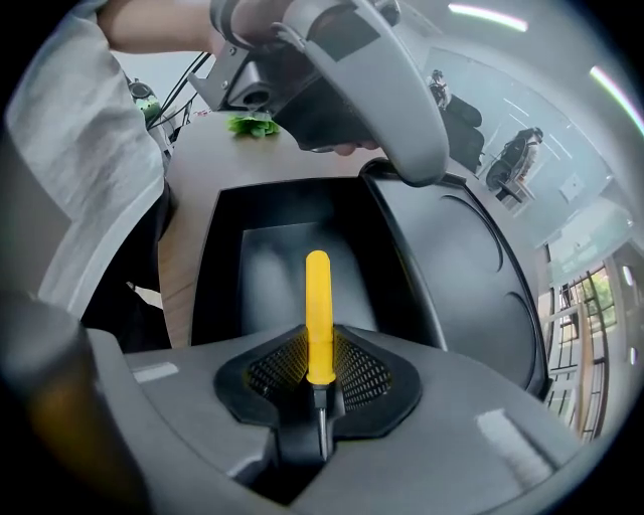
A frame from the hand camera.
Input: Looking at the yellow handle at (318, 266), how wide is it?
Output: 2.1 centimetres.
